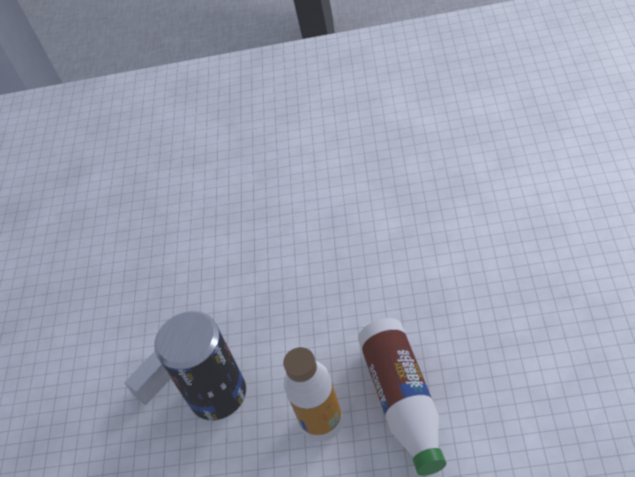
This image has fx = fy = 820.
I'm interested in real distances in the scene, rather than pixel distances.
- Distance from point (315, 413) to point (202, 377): 0.12 metres
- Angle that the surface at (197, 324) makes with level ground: 0°
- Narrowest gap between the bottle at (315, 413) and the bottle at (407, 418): 0.04 metres
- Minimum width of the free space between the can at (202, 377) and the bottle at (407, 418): 0.13 metres
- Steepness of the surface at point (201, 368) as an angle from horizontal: 90°
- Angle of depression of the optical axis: 50°
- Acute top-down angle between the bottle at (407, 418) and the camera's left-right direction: 75°
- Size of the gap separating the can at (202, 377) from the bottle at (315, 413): 0.07 metres
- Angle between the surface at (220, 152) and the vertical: 90°
